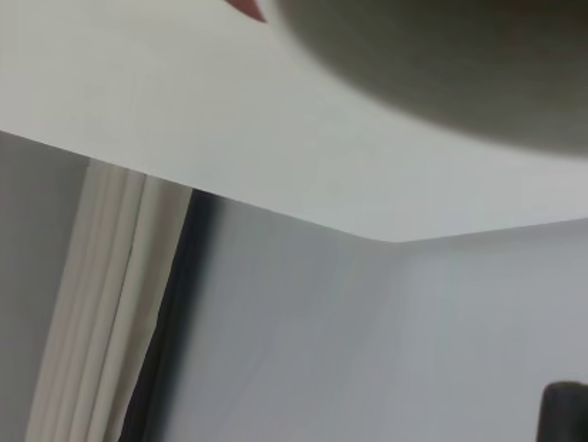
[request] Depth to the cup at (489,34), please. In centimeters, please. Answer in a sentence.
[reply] The cup at (489,34) sits 14 centimeters from the camera.
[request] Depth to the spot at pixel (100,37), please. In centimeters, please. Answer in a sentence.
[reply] The spot at pixel (100,37) sits 39 centimeters from the camera.
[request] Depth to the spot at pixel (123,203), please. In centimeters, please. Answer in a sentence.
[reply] The spot at pixel (123,203) sits 124 centimeters from the camera.
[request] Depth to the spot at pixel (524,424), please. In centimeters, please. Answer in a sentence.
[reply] The spot at pixel (524,424) sits 50 centimeters from the camera.
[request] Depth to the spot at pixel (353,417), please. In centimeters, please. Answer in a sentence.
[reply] The spot at pixel (353,417) sits 69 centimeters from the camera.
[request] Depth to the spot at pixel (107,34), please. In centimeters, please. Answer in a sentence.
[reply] The spot at pixel (107,34) sits 38 centimeters from the camera.
